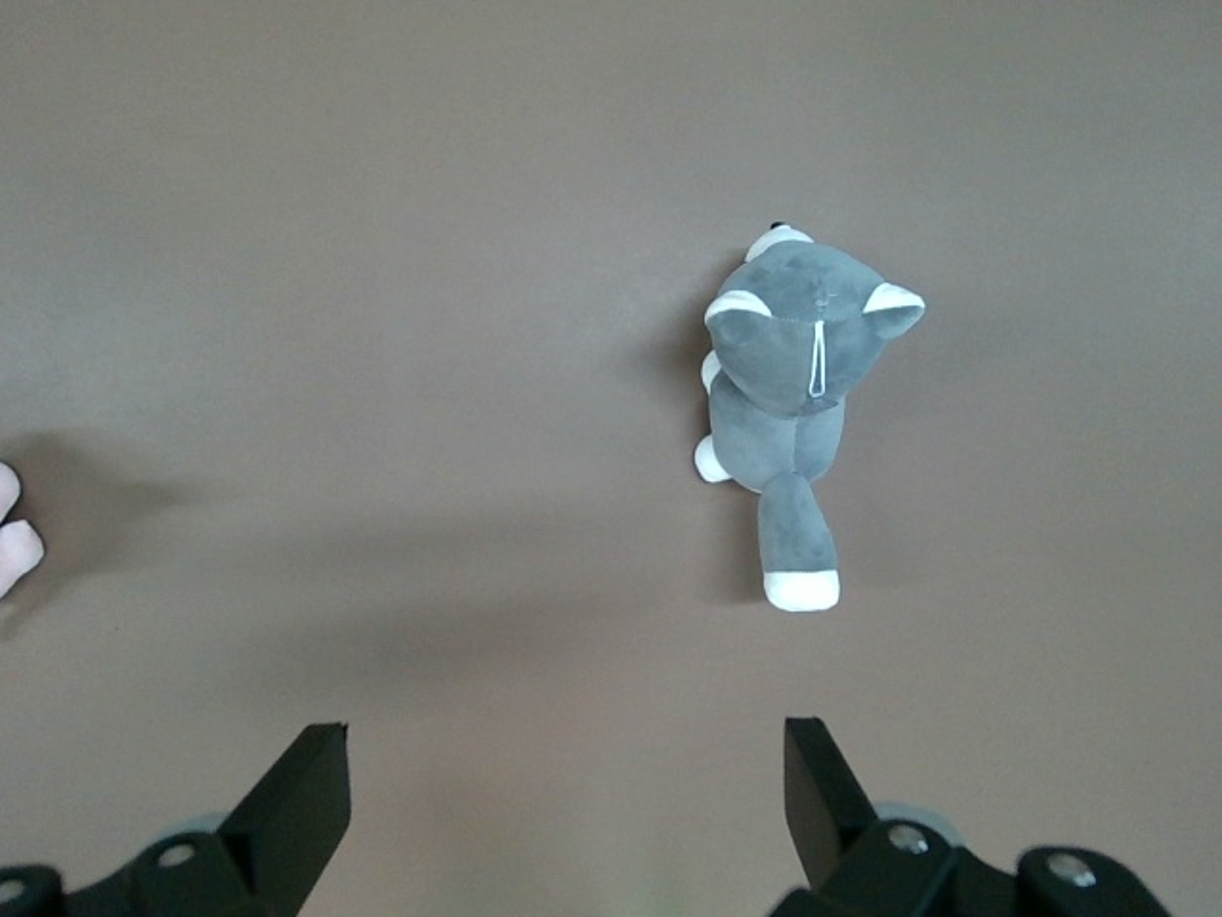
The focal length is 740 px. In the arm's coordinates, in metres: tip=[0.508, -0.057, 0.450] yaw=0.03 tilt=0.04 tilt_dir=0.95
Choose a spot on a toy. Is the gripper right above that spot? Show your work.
Toy: pixel (799, 323)
Going straight down, the gripper lands at: (583, 489)
Error right in the image ≈ 0.138 m
Error up in the image ≈ 0.119 m
Image right, in the arm's axes = (cos(yaw), sin(yaw)) = (cos(0.03), sin(0.03)) = (1.000, 0.030)
Image up, in the arm's axes = (-sin(yaw), cos(yaw)) = (-0.030, 1.000)
Move = error right × image right + error up × image up = 0.138 × (1.000, 0.030) + 0.119 × (-0.030, 1.000) = (0.134, 0.123) m
New position = tip + move = (0.508, -0.057) + (0.134, 0.123) = (0.642, 0.066) m
Length of the move = √(0.134² + 0.123²) = 0.182 m
Lined up (within 0.02 m)? 0.182 ≥ 0.02, so no
